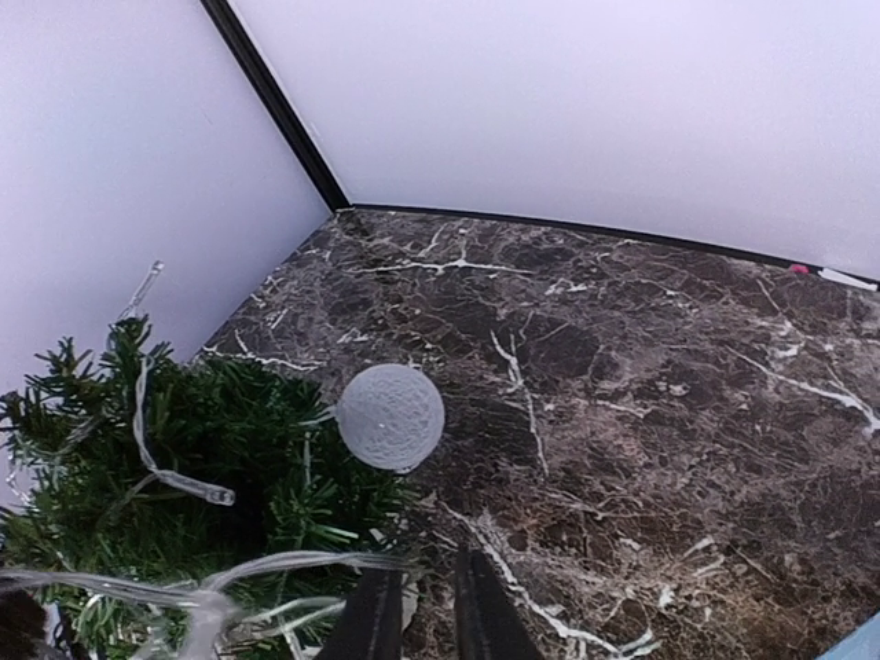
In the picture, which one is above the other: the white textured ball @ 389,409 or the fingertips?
the white textured ball @ 389,409
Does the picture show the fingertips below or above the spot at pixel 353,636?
above
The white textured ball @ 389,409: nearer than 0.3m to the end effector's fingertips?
yes
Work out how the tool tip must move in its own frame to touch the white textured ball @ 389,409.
left by 0.018m; down by 0.035m; forward by 0.113m
